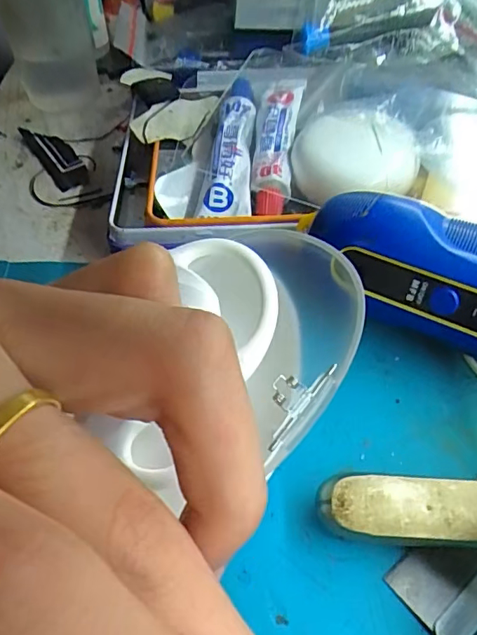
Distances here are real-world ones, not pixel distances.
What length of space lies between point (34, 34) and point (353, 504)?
0.244 metres

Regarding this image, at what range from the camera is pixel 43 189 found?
0.214m

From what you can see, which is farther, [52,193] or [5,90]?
[5,90]

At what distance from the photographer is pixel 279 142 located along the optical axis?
0.201m

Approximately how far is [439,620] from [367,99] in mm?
177

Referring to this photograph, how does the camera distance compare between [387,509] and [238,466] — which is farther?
[387,509]

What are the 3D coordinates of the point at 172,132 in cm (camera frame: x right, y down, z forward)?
(-2.8, -7.8, 21.2)

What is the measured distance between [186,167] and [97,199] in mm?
41

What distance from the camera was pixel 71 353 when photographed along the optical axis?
90mm

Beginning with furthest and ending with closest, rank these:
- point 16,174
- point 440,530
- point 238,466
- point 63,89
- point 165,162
1. point 63,89
2. point 16,174
3. point 165,162
4. point 440,530
5. point 238,466

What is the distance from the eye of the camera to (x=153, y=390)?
88mm

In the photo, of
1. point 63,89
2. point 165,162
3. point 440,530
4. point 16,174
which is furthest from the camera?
point 63,89

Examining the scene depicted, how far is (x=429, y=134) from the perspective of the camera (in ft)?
0.621

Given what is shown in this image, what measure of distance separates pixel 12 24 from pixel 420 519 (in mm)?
255

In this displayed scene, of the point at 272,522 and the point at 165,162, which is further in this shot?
the point at 165,162

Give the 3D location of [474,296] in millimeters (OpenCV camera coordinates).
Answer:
(60, -5, 128)

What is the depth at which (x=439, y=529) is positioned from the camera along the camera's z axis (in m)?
0.108

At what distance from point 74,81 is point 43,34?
0.080ft

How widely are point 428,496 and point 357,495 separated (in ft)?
0.050

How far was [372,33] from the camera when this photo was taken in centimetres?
21.8

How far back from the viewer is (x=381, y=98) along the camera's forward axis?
0.201 metres

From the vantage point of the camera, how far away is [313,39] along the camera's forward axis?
22.9 centimetres

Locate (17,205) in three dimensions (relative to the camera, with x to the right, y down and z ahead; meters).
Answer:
(-0.091, -0.046, 0.206)
